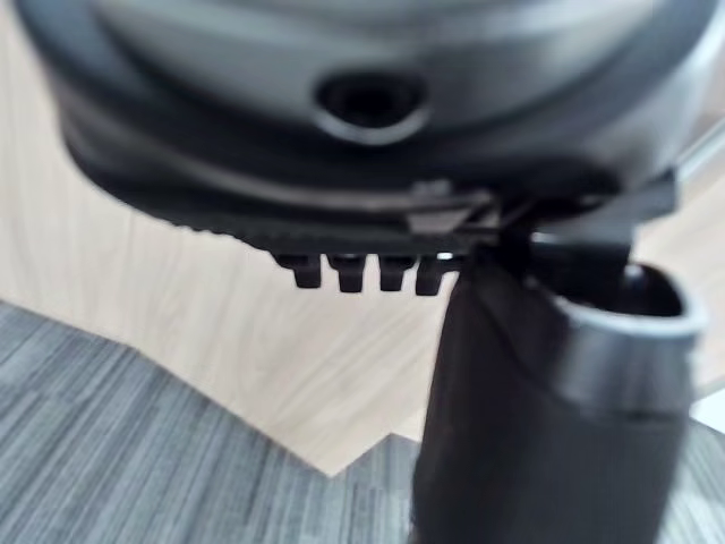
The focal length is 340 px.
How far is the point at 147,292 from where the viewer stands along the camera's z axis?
1.683 ft

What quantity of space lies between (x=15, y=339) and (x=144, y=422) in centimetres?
24.3

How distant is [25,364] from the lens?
518 mm

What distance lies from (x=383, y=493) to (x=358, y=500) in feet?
0.195

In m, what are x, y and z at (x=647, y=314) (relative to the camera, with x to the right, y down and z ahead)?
(0.037, 0.003, 0.046)

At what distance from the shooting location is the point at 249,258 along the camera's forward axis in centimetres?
44.8

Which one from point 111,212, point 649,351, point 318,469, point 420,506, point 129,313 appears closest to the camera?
point 649,351

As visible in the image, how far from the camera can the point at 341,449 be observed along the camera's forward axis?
642 mm

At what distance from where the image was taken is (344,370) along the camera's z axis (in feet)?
1.748

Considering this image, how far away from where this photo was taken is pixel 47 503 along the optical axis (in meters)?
0.438

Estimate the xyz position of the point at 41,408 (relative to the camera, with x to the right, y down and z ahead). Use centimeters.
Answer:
(-49.8, 16.7, 49.5)

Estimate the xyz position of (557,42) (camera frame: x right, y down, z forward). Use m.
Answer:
(0.021, -0.030, 0.039)

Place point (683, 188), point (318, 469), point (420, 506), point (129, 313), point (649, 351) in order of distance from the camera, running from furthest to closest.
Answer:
point (318, 469) → point (129, 313) → point (683, 188) → point (420, 506) → point (649, 351)

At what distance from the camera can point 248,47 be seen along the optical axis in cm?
4.0

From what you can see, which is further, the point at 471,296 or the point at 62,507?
the point at 62,507

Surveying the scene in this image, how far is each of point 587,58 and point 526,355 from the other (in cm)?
3.7

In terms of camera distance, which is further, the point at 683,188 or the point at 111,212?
the point at 111,212

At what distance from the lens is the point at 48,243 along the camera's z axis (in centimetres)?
45.3

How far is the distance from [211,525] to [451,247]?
0.637 m

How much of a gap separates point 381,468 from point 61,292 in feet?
2.149

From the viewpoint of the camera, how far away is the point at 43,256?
47.2cm

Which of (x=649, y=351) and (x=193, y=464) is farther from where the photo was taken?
(x=193, y=464)
